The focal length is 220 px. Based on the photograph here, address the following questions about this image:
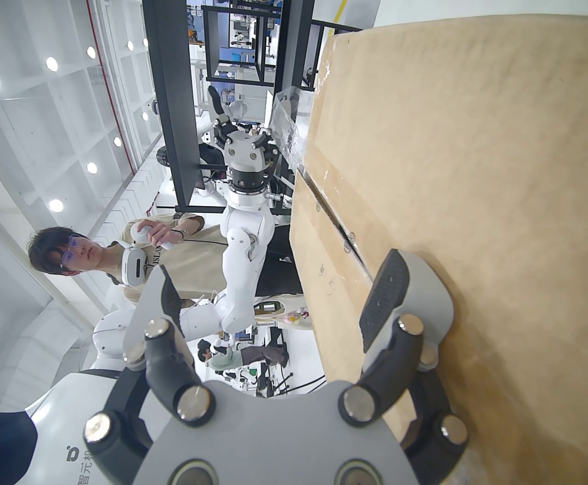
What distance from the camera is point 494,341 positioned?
0.068 metres

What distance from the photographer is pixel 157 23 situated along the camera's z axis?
441 millimetres

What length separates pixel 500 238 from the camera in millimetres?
68

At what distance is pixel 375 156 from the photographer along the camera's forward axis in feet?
0.427

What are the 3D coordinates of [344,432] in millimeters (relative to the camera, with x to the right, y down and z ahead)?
(13, 46, 51)

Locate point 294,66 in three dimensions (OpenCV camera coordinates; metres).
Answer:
(0.009, -0.428, 0.532)

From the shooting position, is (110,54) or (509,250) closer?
(509,250)

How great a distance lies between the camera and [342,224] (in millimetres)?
172

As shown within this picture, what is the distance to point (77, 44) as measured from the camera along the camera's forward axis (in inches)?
121.23

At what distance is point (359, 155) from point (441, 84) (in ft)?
0.209

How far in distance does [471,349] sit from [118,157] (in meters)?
5.545

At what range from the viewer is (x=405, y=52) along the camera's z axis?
10.2 cm

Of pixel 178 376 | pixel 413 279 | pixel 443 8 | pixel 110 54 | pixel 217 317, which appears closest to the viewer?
pixel 178 376

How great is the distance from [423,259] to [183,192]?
0.723 metres

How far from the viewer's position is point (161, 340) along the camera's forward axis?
0.240 ft

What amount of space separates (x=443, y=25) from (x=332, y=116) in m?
0.108

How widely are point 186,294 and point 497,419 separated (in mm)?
918

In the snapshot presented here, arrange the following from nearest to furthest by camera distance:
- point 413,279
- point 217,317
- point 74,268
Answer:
point 413,279, point 217,317, point 74,268

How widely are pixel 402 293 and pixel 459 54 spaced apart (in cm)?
9.4

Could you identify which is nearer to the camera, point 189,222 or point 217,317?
point 217,317

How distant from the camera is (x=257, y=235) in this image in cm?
45.0

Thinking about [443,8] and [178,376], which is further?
[443,8]

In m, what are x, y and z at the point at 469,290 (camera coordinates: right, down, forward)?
(0.065, 0.019, 0.078)
